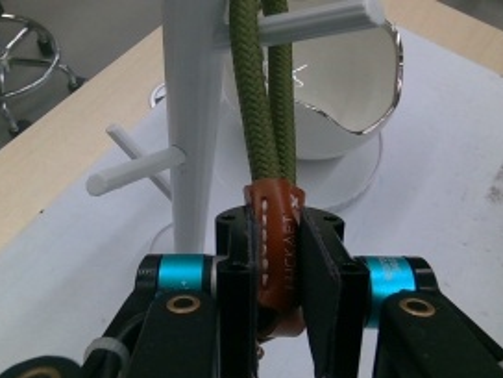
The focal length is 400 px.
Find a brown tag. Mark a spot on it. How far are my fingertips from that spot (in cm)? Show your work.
Where the fingertips would meet: pixel (271, 249), depth ~ 11.4 cm
Brown tag: pixel (272, 197), depth ~ 10.8 cm
Forward = object depth - fingertip depth = 10.8 - 11.4 = -0.6 cm
Right of the fingertips ~ 0.0 cm
Down from the fingertips ~ -1.4 cm
Distance = sqrt(forward**2 + right**2 + down**2) = sqrt((-0.6)**2 + 0.0**2 + (-1.4)**2) = 1.5 cm
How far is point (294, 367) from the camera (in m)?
0.259
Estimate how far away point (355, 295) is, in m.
0.075
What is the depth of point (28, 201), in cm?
31.8
